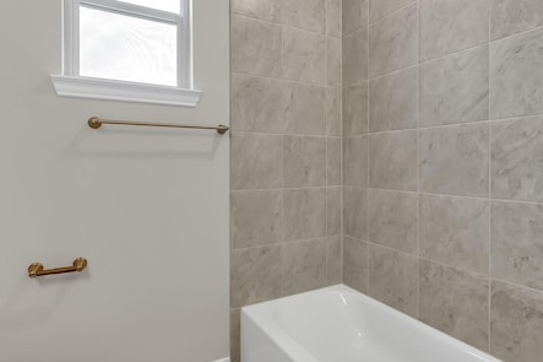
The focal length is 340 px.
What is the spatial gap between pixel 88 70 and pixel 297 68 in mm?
1138

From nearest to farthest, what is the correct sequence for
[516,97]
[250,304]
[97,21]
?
[516,97], [97,21], [250,304]

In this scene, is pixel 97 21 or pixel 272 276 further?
pixel 272 276

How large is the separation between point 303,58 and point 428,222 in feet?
3.89

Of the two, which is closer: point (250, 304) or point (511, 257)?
point (511, 257)

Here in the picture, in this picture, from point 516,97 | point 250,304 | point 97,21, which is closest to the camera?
point 516,97

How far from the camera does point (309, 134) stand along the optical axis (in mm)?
2101

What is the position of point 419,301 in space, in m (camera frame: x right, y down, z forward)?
(0.77, 0.62, 1.78)

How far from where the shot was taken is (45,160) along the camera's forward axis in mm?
1465

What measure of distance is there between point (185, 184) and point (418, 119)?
1.25m

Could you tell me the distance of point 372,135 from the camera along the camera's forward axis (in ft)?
6.51

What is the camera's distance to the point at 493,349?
1473mm

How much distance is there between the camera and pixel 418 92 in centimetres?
170

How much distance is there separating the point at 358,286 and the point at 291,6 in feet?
5.87

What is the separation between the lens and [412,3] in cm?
171

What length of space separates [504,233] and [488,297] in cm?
29

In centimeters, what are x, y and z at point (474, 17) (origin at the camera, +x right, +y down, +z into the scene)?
(89, -72, 144)

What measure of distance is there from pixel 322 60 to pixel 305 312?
5.12 ft

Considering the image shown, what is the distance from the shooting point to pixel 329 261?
2239 millimetres

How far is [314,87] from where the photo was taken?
6.88 ft

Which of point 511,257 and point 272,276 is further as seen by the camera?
point 272,276

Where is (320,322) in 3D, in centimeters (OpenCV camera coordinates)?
(29, 84, 206)

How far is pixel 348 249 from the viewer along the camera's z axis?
222 centimetres
